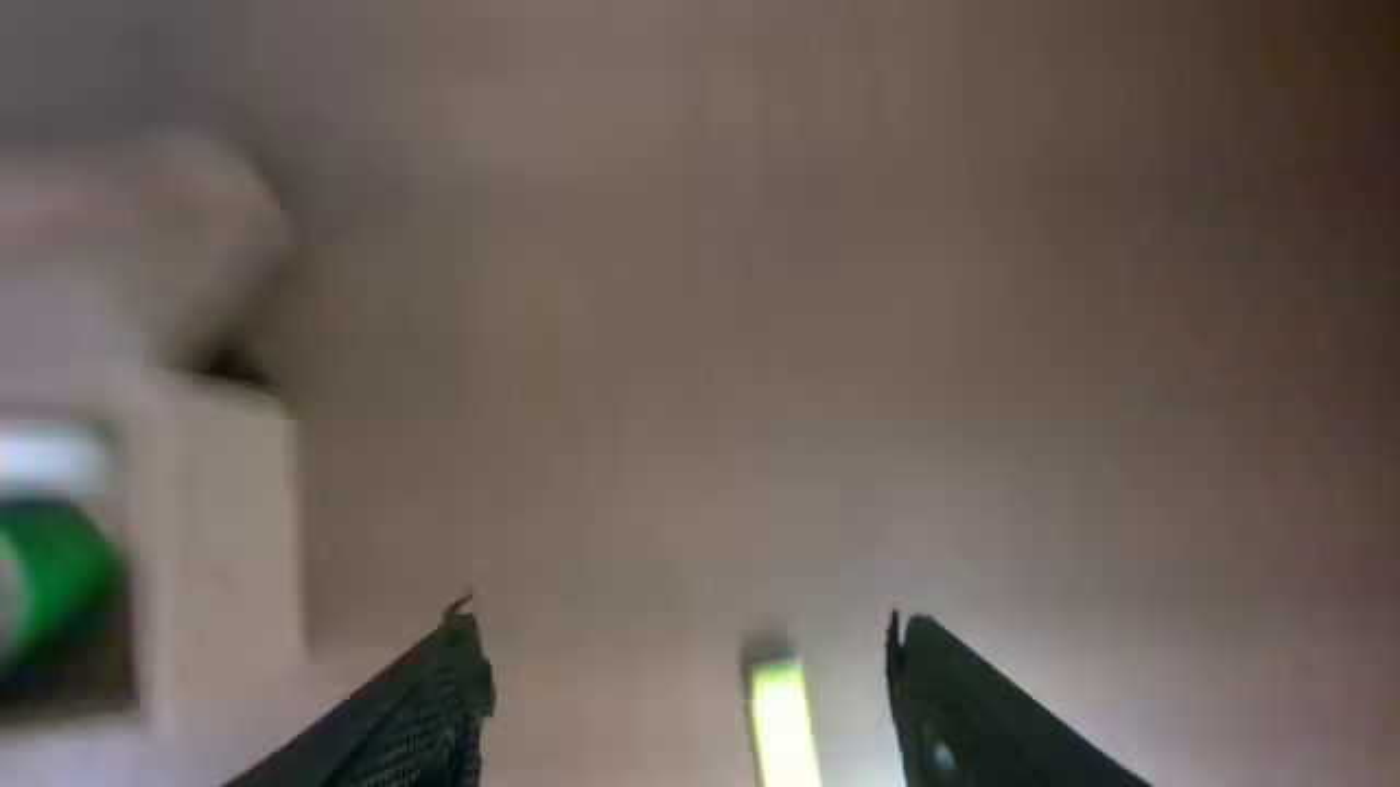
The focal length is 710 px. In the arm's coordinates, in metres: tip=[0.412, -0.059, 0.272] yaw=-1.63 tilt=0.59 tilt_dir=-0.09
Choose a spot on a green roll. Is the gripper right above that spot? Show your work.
Green roll: pixel (60, 560)
Spot straight below the gripper: (685, 542)
Offset right in the picture ≈ -0.287 m
Offset up in the picture ≈ -0.008 m
Picture right, in the arm's axes = (cos(yaw), sin(yaw)) = (cos(-1.63), sin(-1.63)) = (-0.059, -0.998)
Picture up, in the arm's axes = (-sin(yaw), cos(yaw)) = (0.998, -0.059)
Move = offset right · picture right + offset up · picture up = -0.287 · (-0.059, -0.998) + (-0.008) · (0.998, -0.059) = (0.009, 0.287) m
New position = tip + move = (0.412, -0.059) + (0.009, 0.287) = (0.421, 0.228) m
Length of the move = √(0.009² + 0.287²) = 0.287 m
Lined up (within 0.02 m)? 0.287 ≥ 0.02, so no
